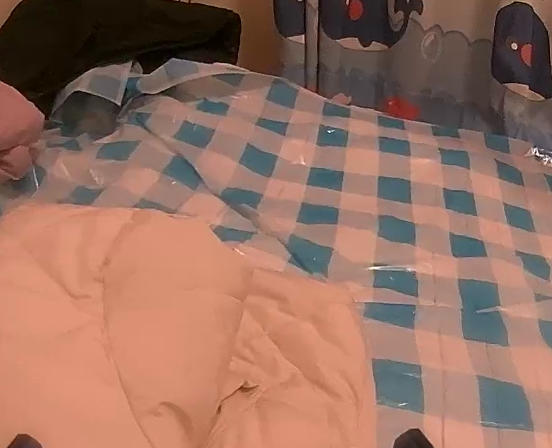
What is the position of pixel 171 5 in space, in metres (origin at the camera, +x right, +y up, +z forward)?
(-0.219, 0.527, 0.896)

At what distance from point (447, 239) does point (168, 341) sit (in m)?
0.488

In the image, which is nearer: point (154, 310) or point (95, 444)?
point (95, 444)

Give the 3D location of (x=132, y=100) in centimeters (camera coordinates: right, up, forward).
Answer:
(-24.9, 23.2, 72.5)

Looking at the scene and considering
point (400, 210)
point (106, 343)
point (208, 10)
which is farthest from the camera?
point (208, 10)

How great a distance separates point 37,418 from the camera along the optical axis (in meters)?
0.138

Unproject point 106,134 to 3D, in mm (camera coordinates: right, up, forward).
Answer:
(-278, 162, 676)

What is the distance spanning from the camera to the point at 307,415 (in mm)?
214

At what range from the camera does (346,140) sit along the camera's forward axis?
75.5 centimetres

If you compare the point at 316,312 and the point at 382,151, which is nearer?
the point at 316,312

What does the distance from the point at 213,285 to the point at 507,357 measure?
0.320 meters

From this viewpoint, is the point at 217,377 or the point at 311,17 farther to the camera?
the point at 311,17

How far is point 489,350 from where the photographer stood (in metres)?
0.384

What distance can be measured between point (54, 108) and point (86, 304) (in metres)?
0.617

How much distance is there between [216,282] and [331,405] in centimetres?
9.8

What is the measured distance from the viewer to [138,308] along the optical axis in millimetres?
204

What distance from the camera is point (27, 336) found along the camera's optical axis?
17.0cm

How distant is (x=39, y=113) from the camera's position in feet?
1.731

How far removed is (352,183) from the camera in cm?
67.7

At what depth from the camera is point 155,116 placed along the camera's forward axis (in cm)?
69.1

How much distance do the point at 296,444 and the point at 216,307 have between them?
3.29 inches

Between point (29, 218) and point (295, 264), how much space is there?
29.9 cm

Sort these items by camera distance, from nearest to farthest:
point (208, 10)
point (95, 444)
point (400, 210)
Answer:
point (95, 444) → point (400, 210) → point (208, 10)
